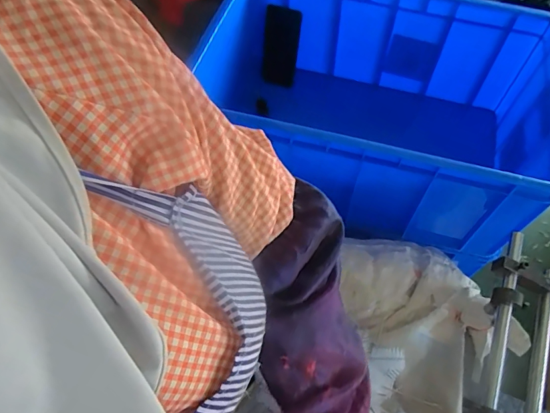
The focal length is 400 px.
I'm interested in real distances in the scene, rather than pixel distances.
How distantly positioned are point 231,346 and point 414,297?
0.39 meters

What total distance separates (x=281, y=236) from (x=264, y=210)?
34 mm

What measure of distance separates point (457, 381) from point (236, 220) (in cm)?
37.1

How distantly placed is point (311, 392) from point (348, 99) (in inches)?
32.51

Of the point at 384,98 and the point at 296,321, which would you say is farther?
the point at 384,98

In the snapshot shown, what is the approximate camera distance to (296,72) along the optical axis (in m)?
1.02

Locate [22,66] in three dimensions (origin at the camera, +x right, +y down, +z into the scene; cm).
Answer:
(-10.6, -5.9, 18.7)

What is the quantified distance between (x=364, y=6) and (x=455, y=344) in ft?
2.23

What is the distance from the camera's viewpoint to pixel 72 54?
19.9cm

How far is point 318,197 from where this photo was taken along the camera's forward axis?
362 millimetres

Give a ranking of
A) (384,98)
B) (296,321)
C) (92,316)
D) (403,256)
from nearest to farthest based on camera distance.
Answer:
1. (92,316)
2. (296,321)
3. (403,256)
4. (384,98)

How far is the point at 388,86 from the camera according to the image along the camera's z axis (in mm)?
975

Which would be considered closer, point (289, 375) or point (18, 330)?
point (18, 330)

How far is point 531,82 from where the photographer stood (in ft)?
2.40

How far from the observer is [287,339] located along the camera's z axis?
33.1 centimetres

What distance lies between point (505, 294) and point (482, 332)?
0.09m

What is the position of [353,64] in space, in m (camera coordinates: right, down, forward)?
(0.191, -0.336, 0.963)

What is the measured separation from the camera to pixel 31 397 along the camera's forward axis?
138mm

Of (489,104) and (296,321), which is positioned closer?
(296,321)

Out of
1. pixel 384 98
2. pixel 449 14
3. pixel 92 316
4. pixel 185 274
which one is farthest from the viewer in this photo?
pixel 384 98

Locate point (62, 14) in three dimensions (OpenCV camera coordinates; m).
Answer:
(-0.097, -0.088, 0.202)

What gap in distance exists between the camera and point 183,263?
22.9 cm

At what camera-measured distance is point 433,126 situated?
991 millimetres
